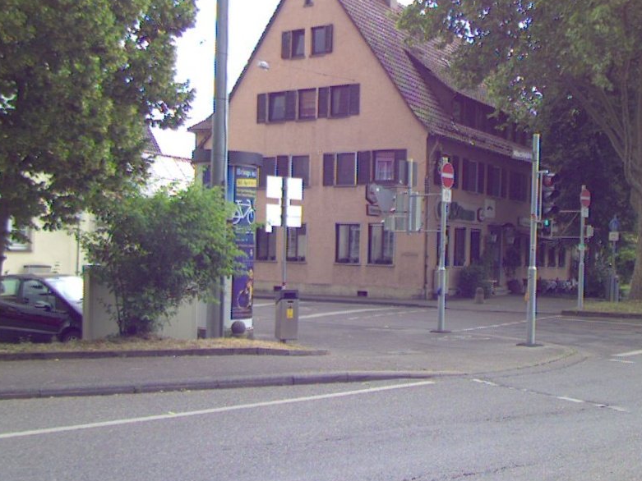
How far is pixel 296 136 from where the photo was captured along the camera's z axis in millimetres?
35918

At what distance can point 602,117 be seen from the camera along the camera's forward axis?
3424 centimetres

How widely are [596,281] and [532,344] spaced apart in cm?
2380

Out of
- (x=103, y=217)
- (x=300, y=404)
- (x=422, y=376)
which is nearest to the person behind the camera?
(x=300, y=404)

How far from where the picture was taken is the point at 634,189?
93.1 feet

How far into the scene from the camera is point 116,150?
12010 mm

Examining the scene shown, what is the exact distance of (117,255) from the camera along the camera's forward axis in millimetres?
12014

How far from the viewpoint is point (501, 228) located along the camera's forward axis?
3948 cm

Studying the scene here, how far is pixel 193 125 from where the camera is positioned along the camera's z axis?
132 ft

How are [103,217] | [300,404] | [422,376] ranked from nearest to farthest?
[300,404], [422,376], [103,217]

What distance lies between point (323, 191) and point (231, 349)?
23.7 m

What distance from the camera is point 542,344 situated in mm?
14908

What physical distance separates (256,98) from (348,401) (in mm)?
29706

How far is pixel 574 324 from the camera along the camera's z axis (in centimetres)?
2085

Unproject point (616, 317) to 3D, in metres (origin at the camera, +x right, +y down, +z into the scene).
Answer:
(8.65, 2.16, 23.47)

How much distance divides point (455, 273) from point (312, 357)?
2493cm

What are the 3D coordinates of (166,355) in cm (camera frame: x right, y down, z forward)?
(-205, 146, 1076)

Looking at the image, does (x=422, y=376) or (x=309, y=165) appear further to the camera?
(x=309, y=165)

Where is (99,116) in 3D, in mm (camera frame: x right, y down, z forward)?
(-2858, -1525, 10561)

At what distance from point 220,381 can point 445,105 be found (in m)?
28.2

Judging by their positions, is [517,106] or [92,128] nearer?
[92,128]

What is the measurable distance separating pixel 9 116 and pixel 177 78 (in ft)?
7.97

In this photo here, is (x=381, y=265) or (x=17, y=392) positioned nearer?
(x=17, y=392)
